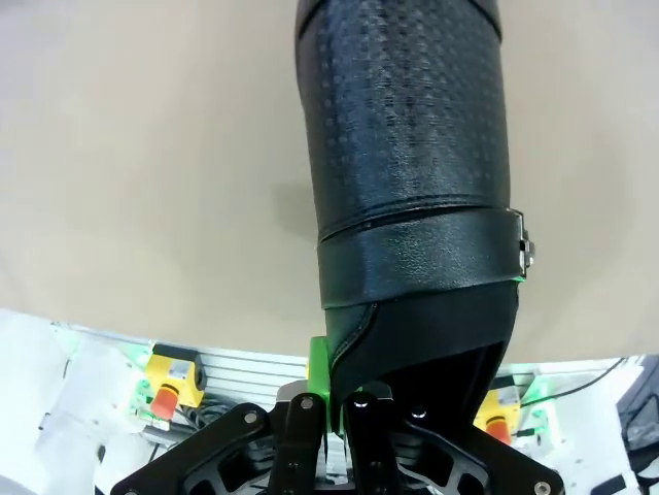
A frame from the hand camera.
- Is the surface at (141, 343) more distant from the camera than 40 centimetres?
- yes
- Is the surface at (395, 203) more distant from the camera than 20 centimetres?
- no
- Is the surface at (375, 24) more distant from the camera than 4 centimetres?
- yes
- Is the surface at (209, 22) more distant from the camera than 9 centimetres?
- yes
